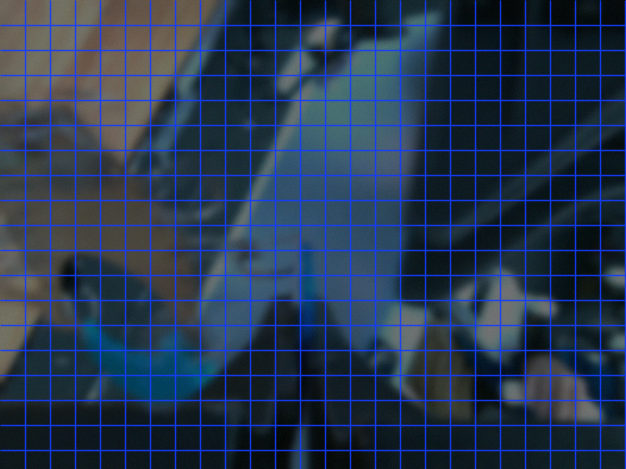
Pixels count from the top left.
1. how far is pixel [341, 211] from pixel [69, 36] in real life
Approx. 0.346 m
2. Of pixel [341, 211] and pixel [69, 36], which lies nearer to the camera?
Pixel [69, 36]
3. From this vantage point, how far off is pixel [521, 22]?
Approx. 0.143 m
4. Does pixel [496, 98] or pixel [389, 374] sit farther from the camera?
Pixel [389, 374]
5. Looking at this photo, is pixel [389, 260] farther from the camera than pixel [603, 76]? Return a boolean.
True
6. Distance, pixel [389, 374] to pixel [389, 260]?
Approx. 0.176 m
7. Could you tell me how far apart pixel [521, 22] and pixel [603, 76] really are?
Approx. 0.027 m
